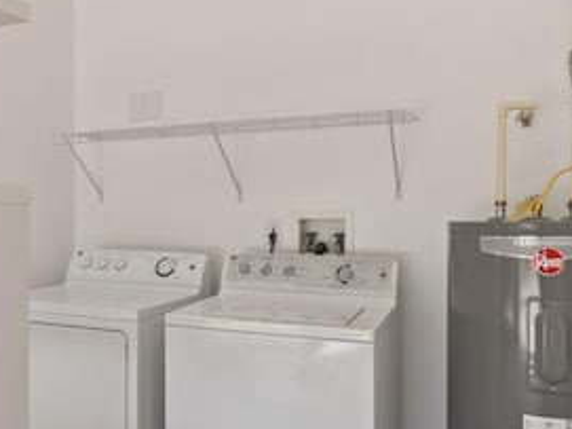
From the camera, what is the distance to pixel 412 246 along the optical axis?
2.47 meters

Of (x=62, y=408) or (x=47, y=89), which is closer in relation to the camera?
(x=62, y=408)

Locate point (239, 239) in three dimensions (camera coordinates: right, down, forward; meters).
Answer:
(-0.21, 0.11, 2.64)

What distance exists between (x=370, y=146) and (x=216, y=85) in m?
0.72

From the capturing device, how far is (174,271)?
8.29 ft

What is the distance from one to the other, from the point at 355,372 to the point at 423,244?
819mm

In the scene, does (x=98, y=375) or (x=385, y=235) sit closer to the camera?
(x=98, y=375)

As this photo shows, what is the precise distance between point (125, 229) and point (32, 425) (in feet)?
3.24

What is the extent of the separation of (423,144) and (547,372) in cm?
99

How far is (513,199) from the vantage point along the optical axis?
2393 mm

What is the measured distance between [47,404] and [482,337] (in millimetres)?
1423

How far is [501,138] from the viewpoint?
223cm

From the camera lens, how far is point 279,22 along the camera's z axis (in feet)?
8.66

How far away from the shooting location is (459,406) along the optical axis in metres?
1.91

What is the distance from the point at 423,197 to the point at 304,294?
0.57 metres

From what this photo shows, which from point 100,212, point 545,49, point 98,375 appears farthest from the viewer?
point 100,212

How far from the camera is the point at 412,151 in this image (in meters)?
2.48

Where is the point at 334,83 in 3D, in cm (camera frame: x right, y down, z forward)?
(18, -52, 258)

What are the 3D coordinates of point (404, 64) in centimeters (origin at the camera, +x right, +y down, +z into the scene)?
(43, -57, 251)

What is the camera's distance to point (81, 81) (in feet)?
9.52

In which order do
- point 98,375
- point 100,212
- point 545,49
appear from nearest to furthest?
point 98,375 → point 545,49 → point 100,212

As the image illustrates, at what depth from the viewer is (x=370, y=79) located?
8.32 feet

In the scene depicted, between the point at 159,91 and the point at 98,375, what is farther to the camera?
the point at 159,91
